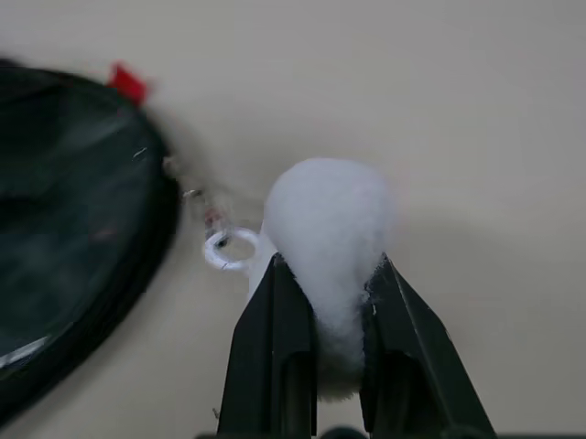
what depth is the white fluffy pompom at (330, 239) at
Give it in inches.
I'd say 2.7 inches.
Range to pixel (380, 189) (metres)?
It's roughly 0.075 metres from the lens.
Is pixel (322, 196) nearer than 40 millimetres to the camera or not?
nope
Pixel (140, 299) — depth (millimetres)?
That's 158 millimetres.
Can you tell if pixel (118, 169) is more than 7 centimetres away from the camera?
yep
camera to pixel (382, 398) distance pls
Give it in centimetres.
Its depth is about 6.2 centimetres.
